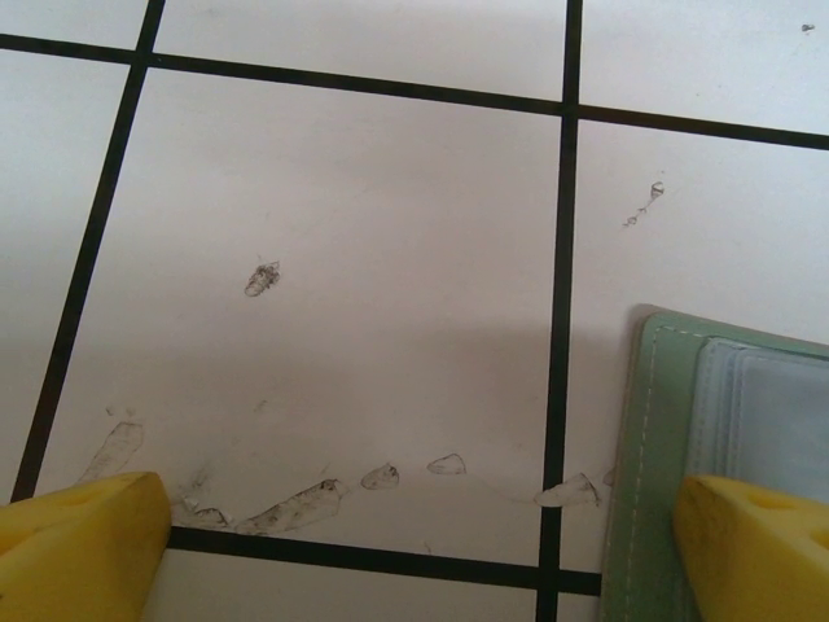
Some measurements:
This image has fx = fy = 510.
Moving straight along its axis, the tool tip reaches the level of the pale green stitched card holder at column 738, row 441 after 1.2 cm.
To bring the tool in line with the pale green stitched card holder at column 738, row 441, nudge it right.
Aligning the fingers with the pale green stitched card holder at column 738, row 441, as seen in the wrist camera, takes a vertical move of 0.4 cm up.
